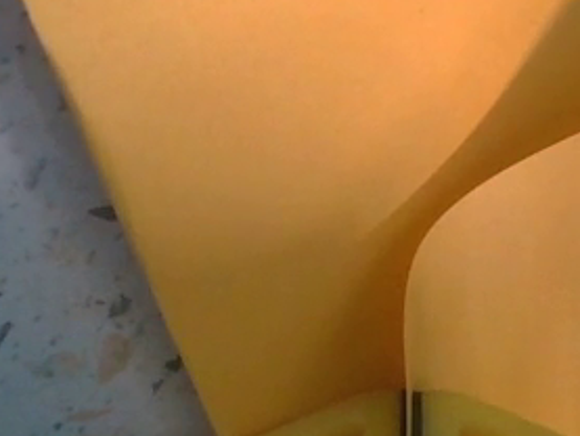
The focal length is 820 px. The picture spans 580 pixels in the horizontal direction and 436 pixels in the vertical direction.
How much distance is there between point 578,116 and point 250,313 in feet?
0.151

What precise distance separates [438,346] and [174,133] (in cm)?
4.1

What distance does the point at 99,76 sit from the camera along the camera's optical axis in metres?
0.069

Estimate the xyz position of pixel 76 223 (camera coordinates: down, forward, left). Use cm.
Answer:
(0.0, 7.3, 1.8)

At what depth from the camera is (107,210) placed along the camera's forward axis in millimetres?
74

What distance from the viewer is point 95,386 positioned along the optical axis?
79 millimetres

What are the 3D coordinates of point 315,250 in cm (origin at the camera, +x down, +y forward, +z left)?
(0.3, 8.4, -0.3)

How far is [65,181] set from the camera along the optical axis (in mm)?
72

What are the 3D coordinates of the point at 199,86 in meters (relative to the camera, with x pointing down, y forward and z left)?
(-0.012, 0.073, 0.008)

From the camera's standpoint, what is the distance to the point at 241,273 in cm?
8.0

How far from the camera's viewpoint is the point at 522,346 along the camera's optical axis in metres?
0.100

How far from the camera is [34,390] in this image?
3.00 inches

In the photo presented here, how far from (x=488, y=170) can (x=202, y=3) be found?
0.038m

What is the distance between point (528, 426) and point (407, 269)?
0.021 metres

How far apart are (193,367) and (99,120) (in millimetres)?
26

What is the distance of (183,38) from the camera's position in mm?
72

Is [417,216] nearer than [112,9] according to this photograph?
No

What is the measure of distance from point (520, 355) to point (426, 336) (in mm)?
15

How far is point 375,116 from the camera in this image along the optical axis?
83 millimetres
